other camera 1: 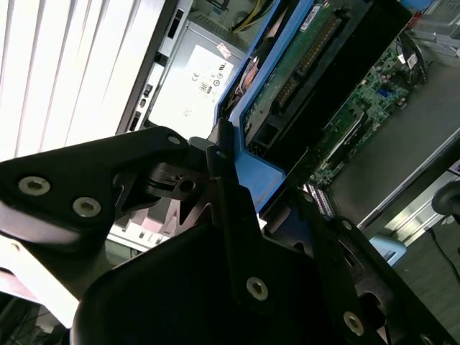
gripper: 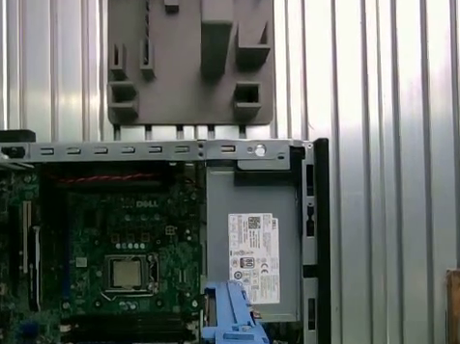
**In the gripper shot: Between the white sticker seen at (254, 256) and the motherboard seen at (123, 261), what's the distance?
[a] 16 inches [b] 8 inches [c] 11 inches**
[b]

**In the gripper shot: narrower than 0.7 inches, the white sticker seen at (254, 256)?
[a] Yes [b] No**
[b]

